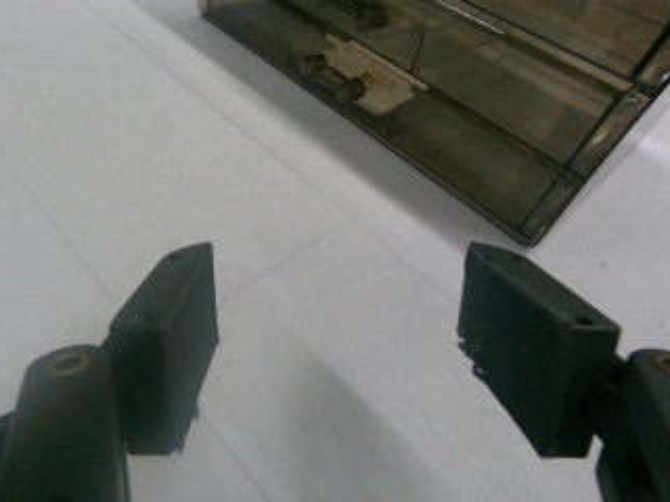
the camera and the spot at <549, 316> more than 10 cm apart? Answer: No.
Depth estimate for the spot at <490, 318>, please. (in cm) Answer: 9.3 cm.
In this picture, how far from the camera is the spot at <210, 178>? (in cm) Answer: 18.4 cm.
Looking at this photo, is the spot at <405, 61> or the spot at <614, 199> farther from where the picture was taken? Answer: The spot at <614, 199>.
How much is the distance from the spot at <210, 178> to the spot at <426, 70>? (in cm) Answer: 9.9 cm.
